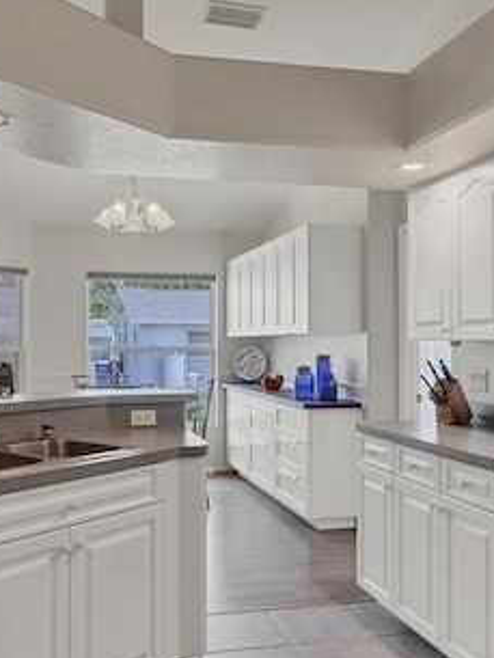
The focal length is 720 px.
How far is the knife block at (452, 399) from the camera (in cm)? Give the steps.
Opposite edges: (454, 379), (454, 426)
Real size ≈ 23.6 cm
Size in the image = 426 - 379 = 47 px
Depth = focal length × real size / size in the image = 720 × 23.6 / 47 = 361.5 cm
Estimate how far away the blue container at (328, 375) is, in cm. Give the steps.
Opposite edges: (326, 354), (326, 402)
Real size ≈ 37.2 cm
Size in the image = 402 - 354 = 48 px
Depth = focal length × real size / size in the image = 720 × 37.2 / 48 = 558.0 cm
